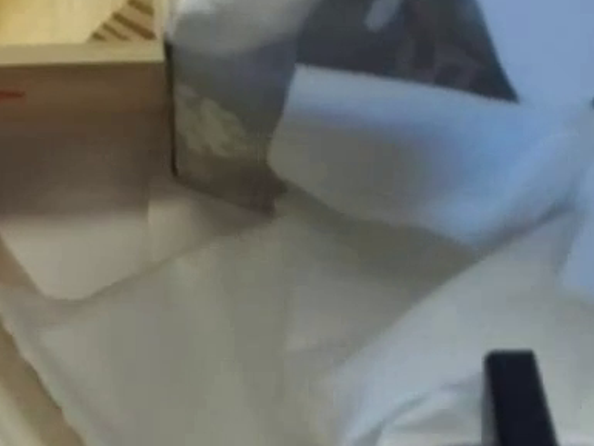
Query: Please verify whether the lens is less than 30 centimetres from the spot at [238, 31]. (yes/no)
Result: Yes
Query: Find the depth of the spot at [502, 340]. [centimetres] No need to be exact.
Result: Maybe 18 centimetres.
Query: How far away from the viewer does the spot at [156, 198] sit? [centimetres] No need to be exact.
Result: Estimated at 31 centimetres.
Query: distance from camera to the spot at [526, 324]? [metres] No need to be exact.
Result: Its depth is about 0.18 metres.
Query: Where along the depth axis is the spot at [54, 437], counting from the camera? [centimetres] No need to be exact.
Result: Maybe 18 centimetres.
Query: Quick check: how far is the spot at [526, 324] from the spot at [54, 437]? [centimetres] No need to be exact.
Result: Roughly 8 centimetres in a straight line.
